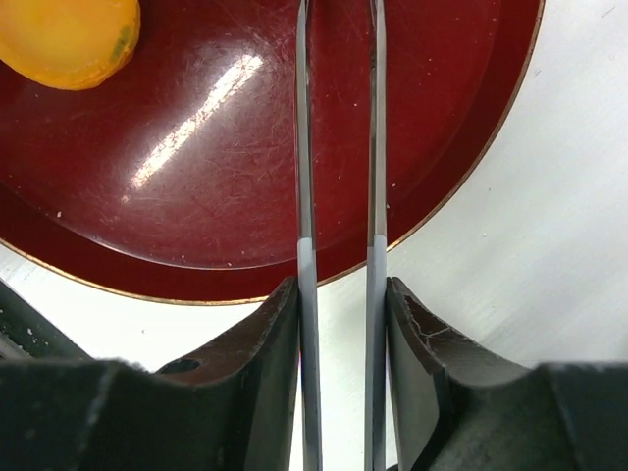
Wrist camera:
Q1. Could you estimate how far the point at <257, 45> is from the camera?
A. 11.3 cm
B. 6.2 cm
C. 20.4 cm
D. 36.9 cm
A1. C

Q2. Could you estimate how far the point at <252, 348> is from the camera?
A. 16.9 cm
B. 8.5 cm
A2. B

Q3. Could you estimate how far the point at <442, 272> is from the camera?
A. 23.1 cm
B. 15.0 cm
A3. A

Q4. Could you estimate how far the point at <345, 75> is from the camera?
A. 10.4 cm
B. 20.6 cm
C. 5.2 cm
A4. B

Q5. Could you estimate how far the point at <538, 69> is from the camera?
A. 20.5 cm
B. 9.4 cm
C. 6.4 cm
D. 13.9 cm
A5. A

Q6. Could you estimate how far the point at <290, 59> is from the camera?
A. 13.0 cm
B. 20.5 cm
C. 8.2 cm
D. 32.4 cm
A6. B

